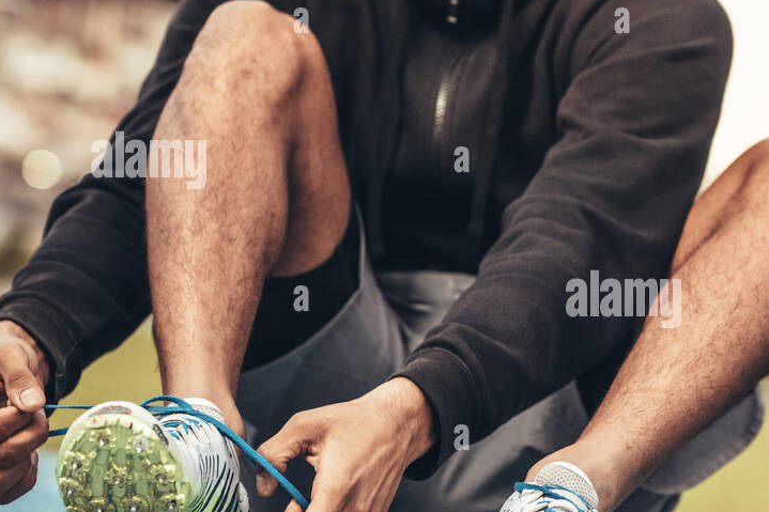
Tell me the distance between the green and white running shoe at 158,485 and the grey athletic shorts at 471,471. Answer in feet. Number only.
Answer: 1.7
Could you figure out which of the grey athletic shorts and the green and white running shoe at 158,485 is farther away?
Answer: grey athletic shorts
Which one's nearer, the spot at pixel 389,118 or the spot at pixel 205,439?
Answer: spot at pixel 205,439
